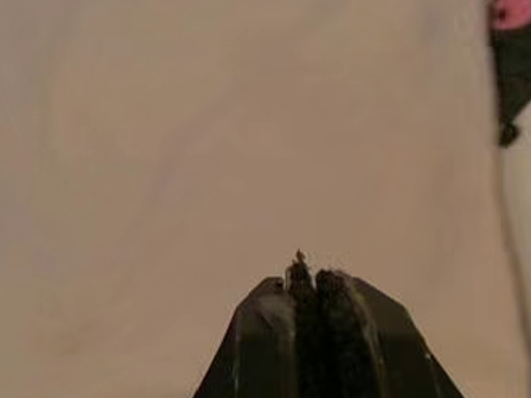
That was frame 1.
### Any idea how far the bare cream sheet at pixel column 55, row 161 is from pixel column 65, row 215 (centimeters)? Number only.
4.0

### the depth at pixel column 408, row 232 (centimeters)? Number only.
37.6

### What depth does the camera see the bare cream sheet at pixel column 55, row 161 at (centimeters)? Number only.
39.4

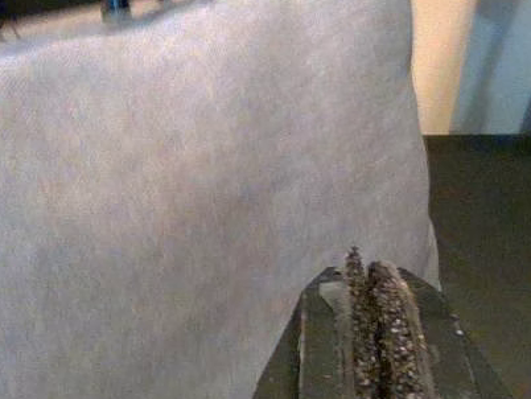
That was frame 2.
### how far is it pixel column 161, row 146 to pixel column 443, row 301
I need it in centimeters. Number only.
13.2

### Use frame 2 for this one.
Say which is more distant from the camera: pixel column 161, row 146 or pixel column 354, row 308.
pixel column 161, row 146

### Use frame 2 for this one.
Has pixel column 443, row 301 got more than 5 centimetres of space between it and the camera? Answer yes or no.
Yes

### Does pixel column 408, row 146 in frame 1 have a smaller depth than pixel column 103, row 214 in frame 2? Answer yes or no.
No

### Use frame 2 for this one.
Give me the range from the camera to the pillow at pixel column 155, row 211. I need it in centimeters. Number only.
19.5

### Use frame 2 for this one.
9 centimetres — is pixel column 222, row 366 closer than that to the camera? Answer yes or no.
No

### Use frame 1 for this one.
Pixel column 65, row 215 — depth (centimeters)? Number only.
37.4

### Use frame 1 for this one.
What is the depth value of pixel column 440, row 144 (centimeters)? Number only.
40.7

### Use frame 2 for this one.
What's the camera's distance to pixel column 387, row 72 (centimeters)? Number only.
24.6

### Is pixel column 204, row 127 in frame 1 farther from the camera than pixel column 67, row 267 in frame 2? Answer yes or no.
Yes

